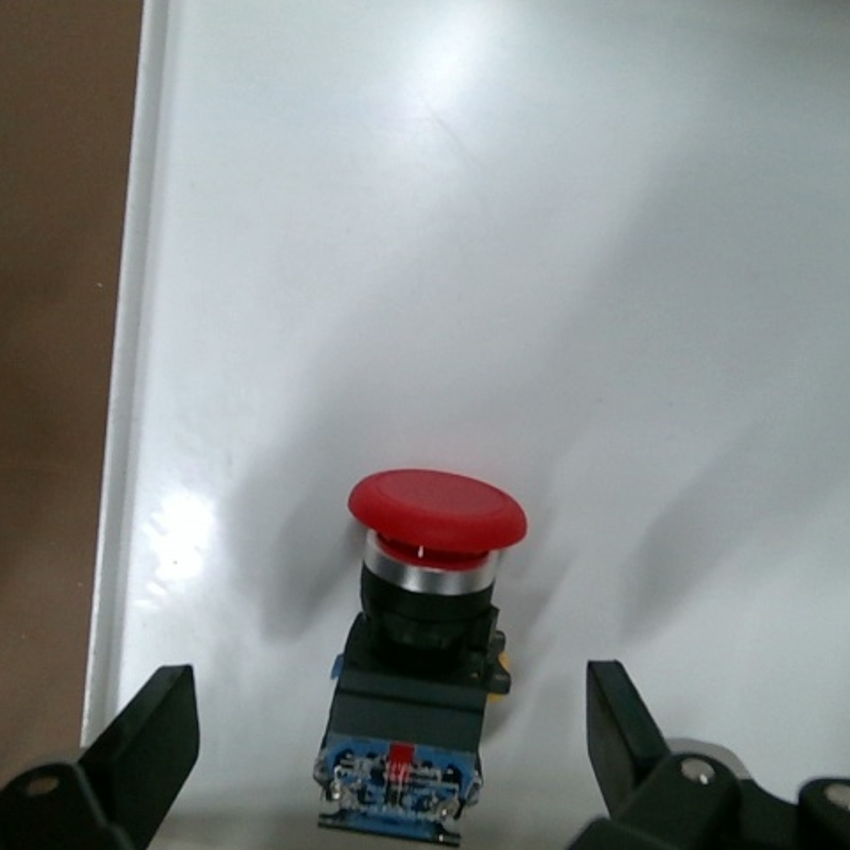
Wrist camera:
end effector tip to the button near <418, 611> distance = 35 mm
